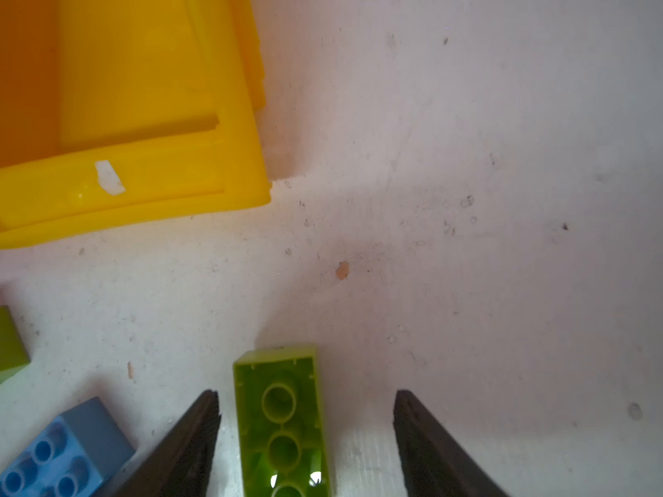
Determine whether the green brick at (x=283, y=422) is positioned at a distance of less than 50 mm from the camera.
=> nope
Determine whether the point at (x=150, y=473) is positioned at a distance of less than 100 mm from the camera.
=> yep
Determine whether the point at (x=171, y=172) is positioned at a distance of less than 50 mm from the camera.
=> nope
Determine whether the point at (x=246, y=404) is positioned at a distance of less than 200 mm from the camera.
=> yep
